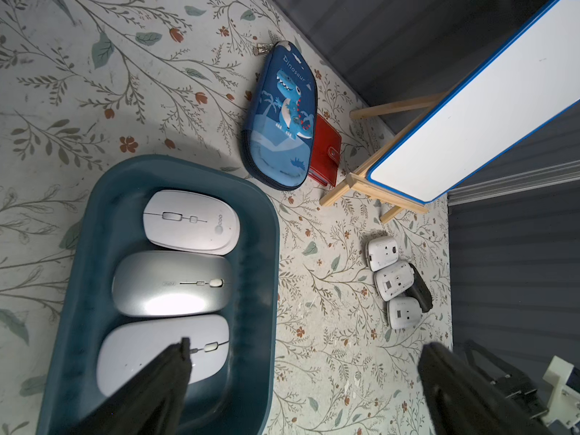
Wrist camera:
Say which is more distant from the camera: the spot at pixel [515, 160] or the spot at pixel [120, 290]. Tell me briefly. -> The spot at pixel [515, 160] is the more distant one.
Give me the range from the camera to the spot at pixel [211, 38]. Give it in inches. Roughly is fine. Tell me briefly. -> I'd estimate 13 inches.
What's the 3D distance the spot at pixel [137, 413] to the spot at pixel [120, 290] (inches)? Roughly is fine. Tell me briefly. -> Best guess: 7 inches.
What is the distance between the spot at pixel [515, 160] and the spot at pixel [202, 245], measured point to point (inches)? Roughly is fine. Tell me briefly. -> approx 33 inches
